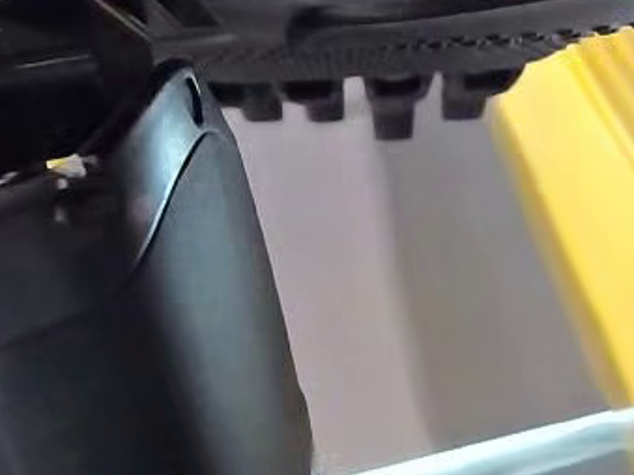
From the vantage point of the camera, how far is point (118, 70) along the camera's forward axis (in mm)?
69

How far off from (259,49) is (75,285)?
0.045 meters

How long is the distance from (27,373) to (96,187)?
0.020 m

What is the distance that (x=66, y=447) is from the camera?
61 millimetres

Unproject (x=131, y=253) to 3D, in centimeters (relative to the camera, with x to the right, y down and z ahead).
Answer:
(-1.9, 0.2, 5.9)

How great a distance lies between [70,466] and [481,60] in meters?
0.080

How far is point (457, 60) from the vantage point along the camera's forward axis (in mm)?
91

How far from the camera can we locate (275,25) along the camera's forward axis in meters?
0.074

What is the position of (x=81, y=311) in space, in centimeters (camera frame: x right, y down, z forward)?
(-2.4, 0.7, 5.7)

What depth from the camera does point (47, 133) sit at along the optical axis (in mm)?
68

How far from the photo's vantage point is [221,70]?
3.62 inches

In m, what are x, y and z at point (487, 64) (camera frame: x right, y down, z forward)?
(0.029, -0.029, 0.093)

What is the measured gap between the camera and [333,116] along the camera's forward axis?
0.120 meters

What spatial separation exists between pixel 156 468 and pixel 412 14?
0.065 metres

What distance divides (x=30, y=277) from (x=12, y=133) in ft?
0.075

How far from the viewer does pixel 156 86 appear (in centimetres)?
6.9

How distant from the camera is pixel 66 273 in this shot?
5.6 cm

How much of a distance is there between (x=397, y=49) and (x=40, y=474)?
0.073 metres
